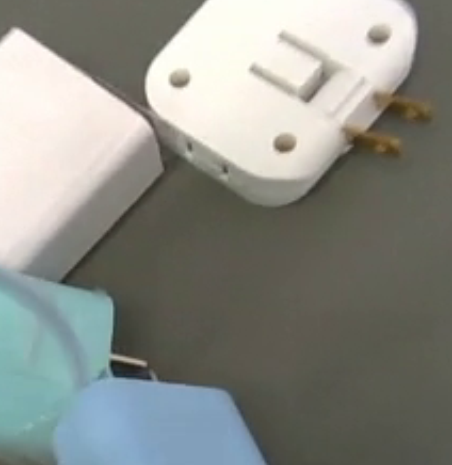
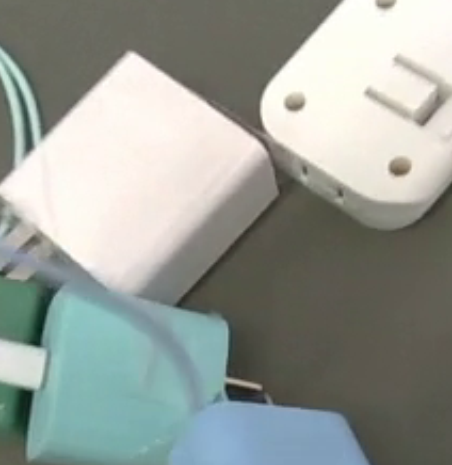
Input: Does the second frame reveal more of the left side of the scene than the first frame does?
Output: yes
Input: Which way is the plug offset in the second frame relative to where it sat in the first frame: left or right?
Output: right
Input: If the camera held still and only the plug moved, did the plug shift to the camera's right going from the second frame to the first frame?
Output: no
